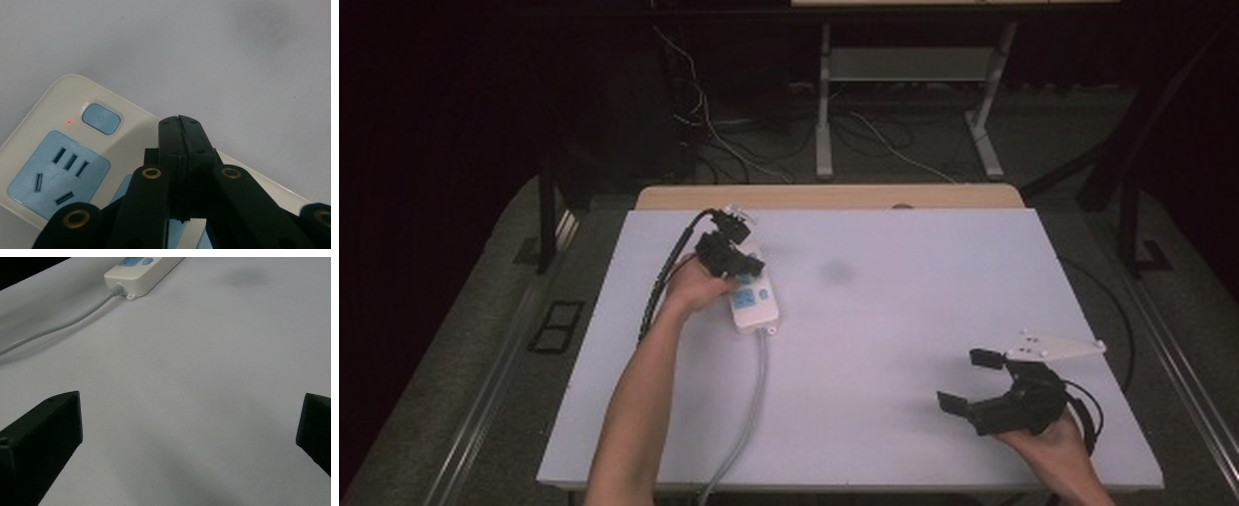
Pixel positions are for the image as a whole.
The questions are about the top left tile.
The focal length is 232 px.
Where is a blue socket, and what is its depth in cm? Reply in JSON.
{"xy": [57, 173], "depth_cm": 10.4}
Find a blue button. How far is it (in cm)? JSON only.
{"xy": [101, 118], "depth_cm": 11.5}
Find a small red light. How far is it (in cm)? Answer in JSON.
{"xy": [70, 121], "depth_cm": 11.2}
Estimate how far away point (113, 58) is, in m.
0.160
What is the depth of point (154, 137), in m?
0.115
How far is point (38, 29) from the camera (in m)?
0.162
